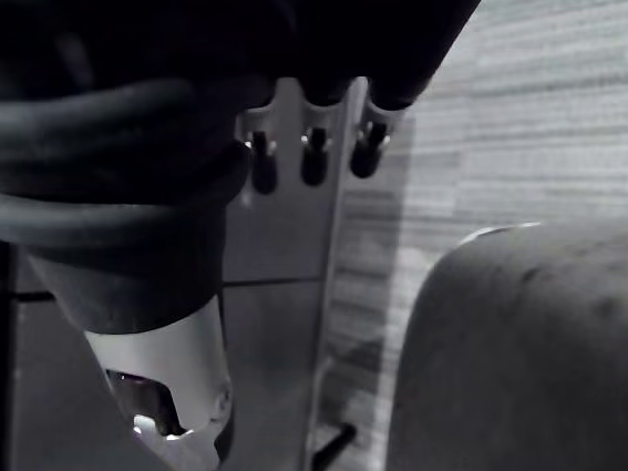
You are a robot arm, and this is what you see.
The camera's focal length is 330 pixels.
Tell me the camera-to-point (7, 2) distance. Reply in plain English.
It's roughly 3.6 centimeters from the lens.
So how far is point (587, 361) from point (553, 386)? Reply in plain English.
That's roughly 1.1 centimeters.
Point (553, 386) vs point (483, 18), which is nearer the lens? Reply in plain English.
It's point (553, 386).
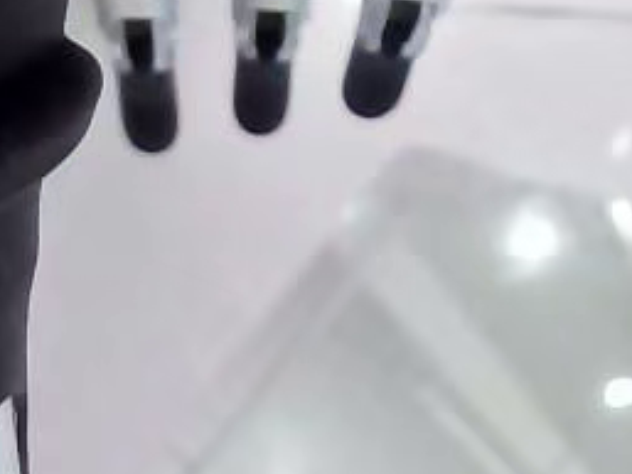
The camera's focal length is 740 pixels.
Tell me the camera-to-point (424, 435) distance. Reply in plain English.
It's roughly 73.5 centimeters from the lens.
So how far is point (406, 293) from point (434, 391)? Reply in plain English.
That's roughly 12.4 centimeters.
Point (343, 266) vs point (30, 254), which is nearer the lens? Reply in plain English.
It's point (30, 254).
